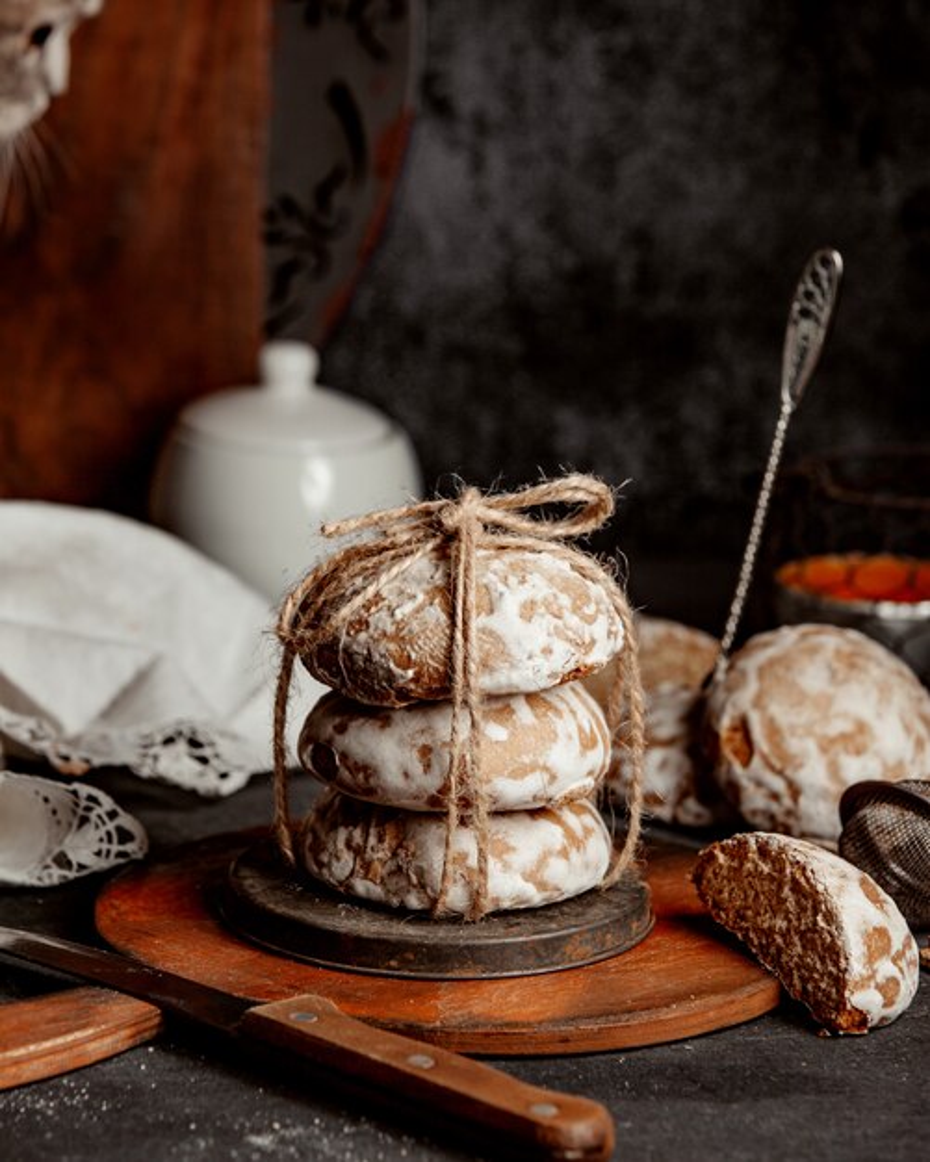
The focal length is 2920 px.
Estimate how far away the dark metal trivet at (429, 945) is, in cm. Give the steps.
Opposite edges: (217, 890), (647, 934)
Physical size ≈ 10.1 cm
Apparent size = sqrt((647 - 217)^2 + (934 - 890)^2) = 432 px
Distance = focal length * physical size / apparent size = 2920 * 10.1 / 432 = 68.3 cm
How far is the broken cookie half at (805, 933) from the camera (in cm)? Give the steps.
Opposite edges: (732, 836), (904, 1012)
Physical size ≈ 5.7 cm
Apparent size = sqrt((904 - 732)^2 + (1012 - 836)^2) = 246 px
Distance = focal length * physical size / apparent size = 2920 * 5.7 / 246 = 67.7 cm
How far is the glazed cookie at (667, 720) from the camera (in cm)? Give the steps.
Opposite edges: (655, 618), (650, 818)
Physical size ≈ 5.5 cm
Apparent size = sqrt((655 - 650)^2 + (818 - 618)^2) = 200 px
Distance = focal length * physical size / apparent size = 2920 * 5.5 / 200 = 80.3 cm
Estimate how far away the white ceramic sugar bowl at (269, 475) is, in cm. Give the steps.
Opposite edges: (194, 547), (371, 407)
Physical size ≈ 7.6 cm
Apparent size = sqrt((371 - 194)^2 + (547 - 407)^2) = 226 px
Distance = focal length * physical size / apparent size = 2920 * 7.6 / 226 = 98.2 cm
